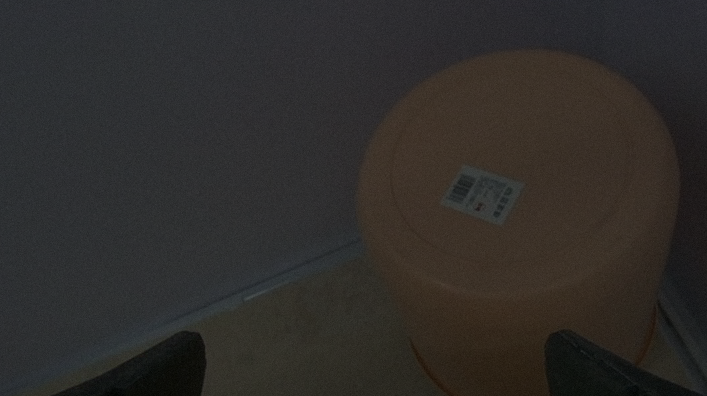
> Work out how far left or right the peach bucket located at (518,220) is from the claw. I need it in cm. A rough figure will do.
8 centimetres to the right
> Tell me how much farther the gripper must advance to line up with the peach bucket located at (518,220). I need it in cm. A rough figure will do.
16 centimetres
